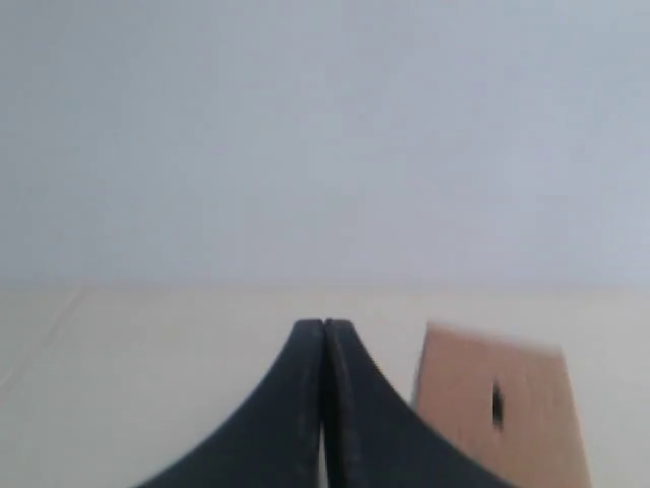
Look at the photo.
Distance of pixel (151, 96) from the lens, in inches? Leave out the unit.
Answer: 26.7
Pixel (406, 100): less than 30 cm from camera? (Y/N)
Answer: N.
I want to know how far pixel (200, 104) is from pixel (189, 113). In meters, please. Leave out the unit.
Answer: 0.021
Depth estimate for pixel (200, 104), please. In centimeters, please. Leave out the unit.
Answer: 68.1
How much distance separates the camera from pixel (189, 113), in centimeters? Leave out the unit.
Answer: 68.7
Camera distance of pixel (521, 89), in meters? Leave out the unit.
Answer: 0.670
